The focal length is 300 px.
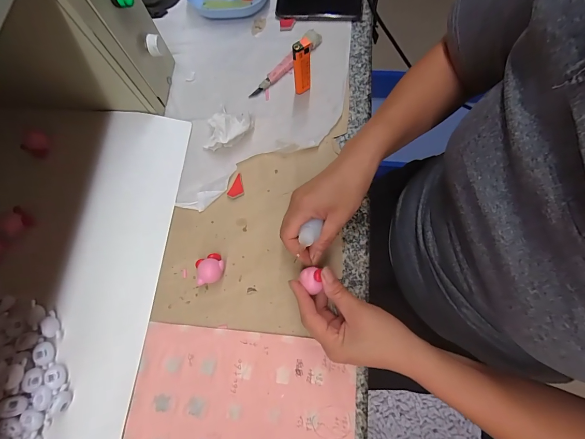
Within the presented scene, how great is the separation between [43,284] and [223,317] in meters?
0.221

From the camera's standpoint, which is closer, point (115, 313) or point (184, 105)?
point (115, 313)

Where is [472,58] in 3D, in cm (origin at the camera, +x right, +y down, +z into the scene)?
(18.4, -16.4, 30.6)

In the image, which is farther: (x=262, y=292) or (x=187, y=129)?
(x=187, y=129)

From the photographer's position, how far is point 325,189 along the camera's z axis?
12.46 inches

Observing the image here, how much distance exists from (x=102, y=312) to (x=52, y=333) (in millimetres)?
51

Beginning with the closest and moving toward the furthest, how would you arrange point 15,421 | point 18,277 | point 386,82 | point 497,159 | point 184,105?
point 497,159
point 15,421
point 18,277
point 184,105
point 386,82

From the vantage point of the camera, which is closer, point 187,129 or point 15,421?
point 15,421

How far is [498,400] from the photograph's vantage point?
0.270 m

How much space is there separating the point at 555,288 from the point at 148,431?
40.9 cm

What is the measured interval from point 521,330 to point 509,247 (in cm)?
6.6

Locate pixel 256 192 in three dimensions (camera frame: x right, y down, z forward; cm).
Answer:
(-4.9, -3.7, 40.6)

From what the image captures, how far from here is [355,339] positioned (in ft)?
0.949

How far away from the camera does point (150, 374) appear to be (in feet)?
1.139

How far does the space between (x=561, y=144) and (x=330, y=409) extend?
0.320m

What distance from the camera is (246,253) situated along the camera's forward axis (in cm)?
38.3

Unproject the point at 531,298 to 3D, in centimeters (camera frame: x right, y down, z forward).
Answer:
(18.2, 6.0, 22.8)

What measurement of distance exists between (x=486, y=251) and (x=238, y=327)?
0.270 metres

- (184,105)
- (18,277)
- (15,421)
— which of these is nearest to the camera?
(15,421)

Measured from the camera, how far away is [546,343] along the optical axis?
227 mm

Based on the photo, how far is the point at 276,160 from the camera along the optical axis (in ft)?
1.366

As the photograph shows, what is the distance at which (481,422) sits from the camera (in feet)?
0.904

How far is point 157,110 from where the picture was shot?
0.445 m
